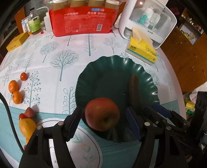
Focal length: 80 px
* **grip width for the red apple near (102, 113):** 6.2 centimeters
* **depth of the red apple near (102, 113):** 12.4 centimeters
